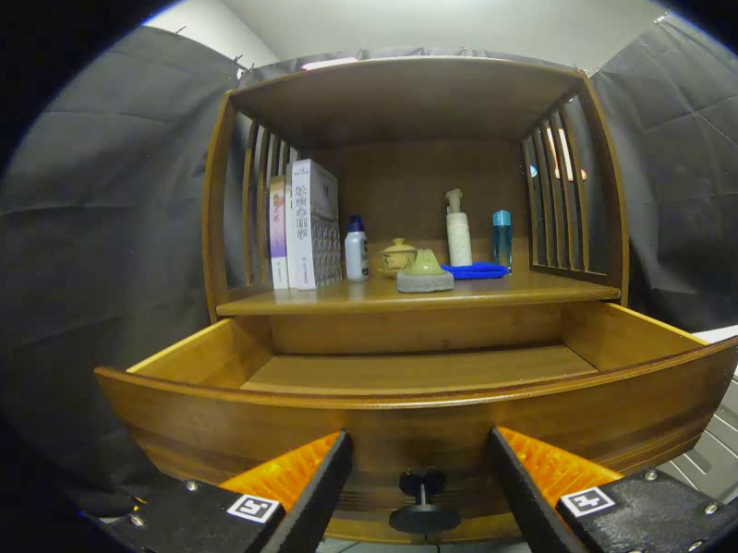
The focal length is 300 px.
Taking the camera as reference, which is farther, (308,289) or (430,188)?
(430,188)

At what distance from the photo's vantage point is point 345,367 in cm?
40.7

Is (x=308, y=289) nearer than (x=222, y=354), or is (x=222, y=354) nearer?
(x=222, y=354)

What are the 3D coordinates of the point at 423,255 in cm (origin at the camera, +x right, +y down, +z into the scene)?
(7.0, -3.2, 38.8)

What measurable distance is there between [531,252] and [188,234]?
102.0cm

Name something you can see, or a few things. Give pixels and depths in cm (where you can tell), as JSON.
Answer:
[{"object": "yellowish teapot", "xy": [398, 256], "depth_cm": 54.9}, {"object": "countertop", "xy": [553, 287]}, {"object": "top shelf board", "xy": [405, 91], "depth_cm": 40.7}, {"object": "drawer stand books", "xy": [304, 225], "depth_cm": 48.3}, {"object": "blue bottle", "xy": [502, 237], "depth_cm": 53.8}, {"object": "blue cloth", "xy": [476, 270], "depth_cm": 49.0}]

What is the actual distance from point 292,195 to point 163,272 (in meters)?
0.627

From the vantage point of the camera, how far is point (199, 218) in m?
0.925

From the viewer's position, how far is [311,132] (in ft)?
1.868

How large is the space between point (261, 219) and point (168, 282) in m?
0.556

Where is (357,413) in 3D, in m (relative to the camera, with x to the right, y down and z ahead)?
(-0.007, 0.073, 0.128)

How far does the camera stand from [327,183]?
0.569 m

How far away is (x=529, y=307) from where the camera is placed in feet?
1.354

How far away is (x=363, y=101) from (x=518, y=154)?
0.397 meters

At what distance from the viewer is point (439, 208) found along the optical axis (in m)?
0.648

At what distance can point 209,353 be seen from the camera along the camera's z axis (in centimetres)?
31.0

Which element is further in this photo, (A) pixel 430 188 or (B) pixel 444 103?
(A) pixel 430 188

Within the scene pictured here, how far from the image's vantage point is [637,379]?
0.347 feet
